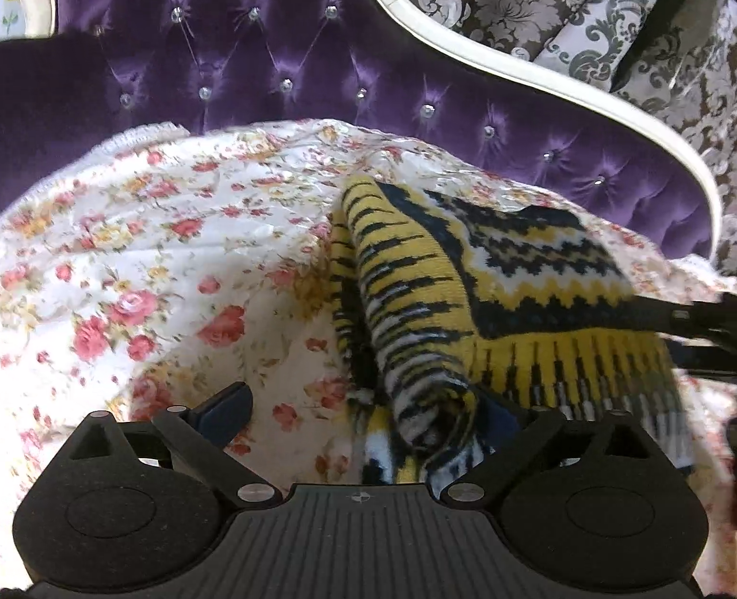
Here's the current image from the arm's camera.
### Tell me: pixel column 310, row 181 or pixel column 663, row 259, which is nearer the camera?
pixel column 310, row 181

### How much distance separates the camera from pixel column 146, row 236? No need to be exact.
0.20 metres

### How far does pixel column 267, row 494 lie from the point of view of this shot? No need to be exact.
0.06 metres

